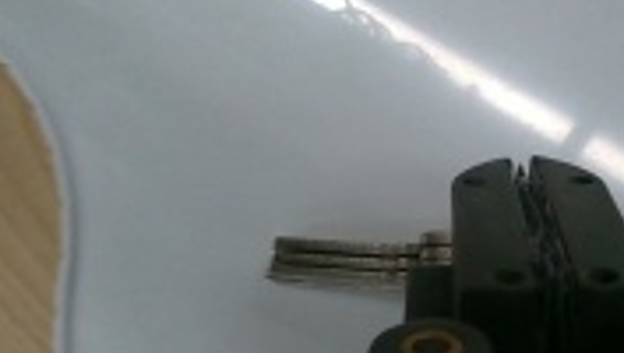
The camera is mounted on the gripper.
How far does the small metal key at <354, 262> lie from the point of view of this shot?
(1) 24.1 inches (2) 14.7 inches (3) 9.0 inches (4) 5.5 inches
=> (4) 5.5 inches
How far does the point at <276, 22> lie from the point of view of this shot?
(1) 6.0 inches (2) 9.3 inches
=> (1) 6.0 inches
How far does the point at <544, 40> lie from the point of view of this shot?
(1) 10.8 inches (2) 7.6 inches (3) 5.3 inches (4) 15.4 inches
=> (3) 5.3 inches
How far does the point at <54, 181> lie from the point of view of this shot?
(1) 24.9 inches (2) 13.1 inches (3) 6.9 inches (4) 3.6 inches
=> (3) 6.9 inches
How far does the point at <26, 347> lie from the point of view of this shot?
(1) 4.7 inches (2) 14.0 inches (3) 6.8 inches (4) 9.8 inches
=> (3) 6.8 inches
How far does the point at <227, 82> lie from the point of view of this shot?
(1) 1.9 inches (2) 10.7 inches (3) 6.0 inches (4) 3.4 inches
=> (3) 6.0 inches
